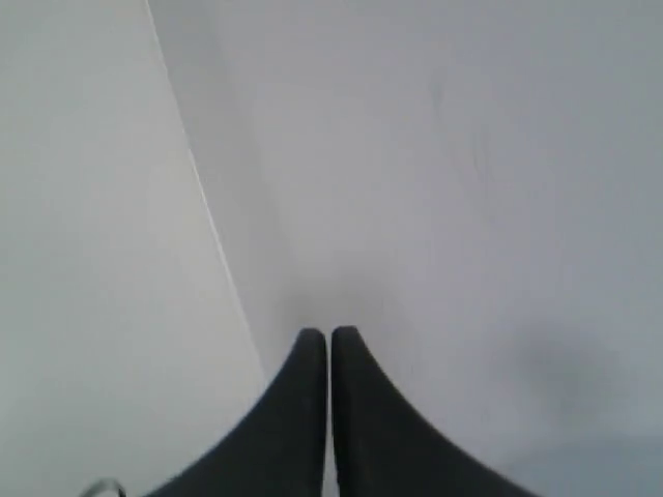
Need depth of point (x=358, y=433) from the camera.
Maybe 7.4 centimetres.
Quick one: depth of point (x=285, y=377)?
It's roughly 9.1 centimetres from the lens.
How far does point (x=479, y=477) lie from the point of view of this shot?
Estimated at 6.2 centimetres.
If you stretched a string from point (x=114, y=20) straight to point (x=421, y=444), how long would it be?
I'd say 44.0 centimetres.
